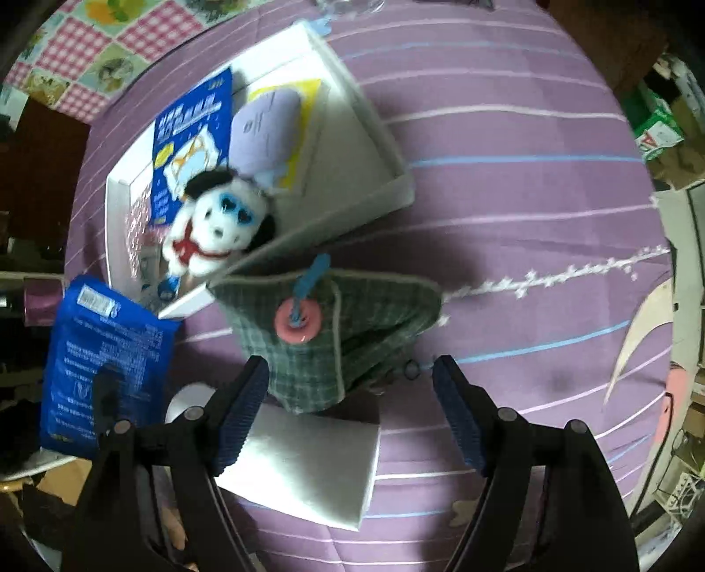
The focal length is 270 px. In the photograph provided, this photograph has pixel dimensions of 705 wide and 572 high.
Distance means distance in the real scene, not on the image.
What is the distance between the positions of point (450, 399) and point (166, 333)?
0.636 ft

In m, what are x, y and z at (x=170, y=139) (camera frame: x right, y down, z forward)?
(-0.155, -0.131, 0.169)

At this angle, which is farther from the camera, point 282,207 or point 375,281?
point 282,207

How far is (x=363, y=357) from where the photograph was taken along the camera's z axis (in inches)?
5.04

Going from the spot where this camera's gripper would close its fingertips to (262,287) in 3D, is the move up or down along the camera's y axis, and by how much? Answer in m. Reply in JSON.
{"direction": "up", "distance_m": 0.038}

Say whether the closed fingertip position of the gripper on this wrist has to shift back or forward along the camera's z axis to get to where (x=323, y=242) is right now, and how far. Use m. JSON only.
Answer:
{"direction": "forward", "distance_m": 0.040}

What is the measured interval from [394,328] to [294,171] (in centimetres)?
11.2

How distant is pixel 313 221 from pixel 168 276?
14.2 centimetres

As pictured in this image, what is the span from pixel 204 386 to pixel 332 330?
12.2 centimetres

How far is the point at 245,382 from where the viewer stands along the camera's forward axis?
0.295 feet

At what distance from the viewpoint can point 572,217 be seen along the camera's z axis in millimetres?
133

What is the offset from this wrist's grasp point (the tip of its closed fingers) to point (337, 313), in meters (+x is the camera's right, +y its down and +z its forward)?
(-0.007, -0.025, 0.000)

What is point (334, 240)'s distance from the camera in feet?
0.560

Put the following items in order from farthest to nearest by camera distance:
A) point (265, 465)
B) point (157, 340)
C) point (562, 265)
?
point (157, 340), point (562, 265), point (265, 465)

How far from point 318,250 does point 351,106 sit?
0.369 feet

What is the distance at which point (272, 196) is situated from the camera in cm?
17.6

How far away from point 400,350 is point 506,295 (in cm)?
7.4

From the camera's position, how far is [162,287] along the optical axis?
18.7 cm

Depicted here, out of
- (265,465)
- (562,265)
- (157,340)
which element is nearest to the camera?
(265,465)

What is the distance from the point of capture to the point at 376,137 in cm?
15.3

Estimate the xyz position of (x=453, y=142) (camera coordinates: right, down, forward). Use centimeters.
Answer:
(7.0, -9.9, 15.3)

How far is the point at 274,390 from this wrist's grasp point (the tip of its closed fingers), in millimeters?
45

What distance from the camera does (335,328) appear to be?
12.8cm

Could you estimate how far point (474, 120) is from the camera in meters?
0.149

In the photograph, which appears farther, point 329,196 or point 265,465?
point 329,196

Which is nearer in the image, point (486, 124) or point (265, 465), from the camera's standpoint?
point (265, 465)

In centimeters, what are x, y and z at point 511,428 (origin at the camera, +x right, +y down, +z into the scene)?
(4.7, 4.1, 6.1)
